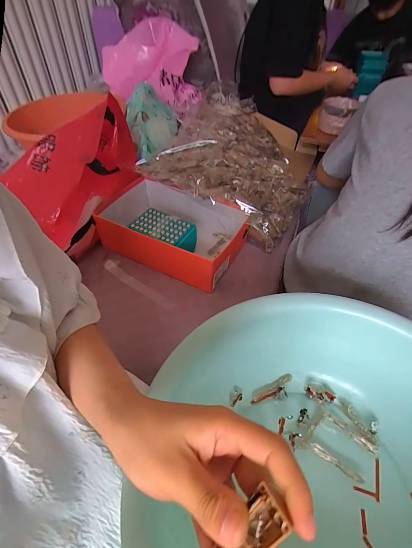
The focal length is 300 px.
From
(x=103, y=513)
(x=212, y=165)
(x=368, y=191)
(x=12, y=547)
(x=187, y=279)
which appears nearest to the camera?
(x=12, y=547)

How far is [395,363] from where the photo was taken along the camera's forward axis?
1.131 feet

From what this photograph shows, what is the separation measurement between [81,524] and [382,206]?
562mm

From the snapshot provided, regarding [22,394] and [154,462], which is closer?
[154,462]

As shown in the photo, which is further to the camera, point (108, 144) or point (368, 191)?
point (108, 144)

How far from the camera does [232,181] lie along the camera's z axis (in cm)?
67.4

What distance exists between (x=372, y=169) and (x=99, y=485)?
57.6 cm

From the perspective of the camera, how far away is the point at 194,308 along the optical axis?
23.15 inches

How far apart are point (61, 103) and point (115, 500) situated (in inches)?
52.07

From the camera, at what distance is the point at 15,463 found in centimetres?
21.9

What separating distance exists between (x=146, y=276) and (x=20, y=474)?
1.431 feet

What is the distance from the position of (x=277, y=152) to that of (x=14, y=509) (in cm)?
97.2

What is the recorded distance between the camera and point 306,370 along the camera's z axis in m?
0.40

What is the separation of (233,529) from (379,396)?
311 mm

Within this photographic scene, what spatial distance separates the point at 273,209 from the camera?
2.493 ft

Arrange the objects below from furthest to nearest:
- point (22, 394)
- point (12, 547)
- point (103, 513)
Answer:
point (103, 513) > point (12, 547) > point (22, 394)

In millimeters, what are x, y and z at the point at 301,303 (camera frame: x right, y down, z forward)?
(117, 36, 364)

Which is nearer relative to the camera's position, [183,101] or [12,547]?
[12,547]

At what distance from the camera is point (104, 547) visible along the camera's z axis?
0.969ft

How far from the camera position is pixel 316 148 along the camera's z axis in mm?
973

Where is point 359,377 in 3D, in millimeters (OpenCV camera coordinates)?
(194, 131, 375)

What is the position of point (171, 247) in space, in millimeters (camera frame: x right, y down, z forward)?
(-65, -52, 570)

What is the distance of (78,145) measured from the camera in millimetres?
671
